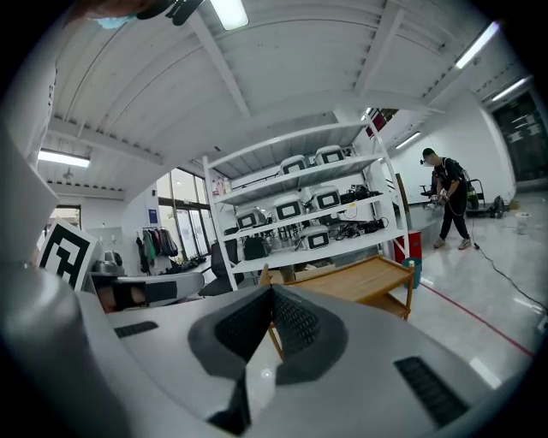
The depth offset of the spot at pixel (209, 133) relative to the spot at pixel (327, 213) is 2.2 feet.
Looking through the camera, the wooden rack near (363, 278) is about 1.7 feet away.
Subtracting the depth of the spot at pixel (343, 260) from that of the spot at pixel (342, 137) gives -1.1 feet.
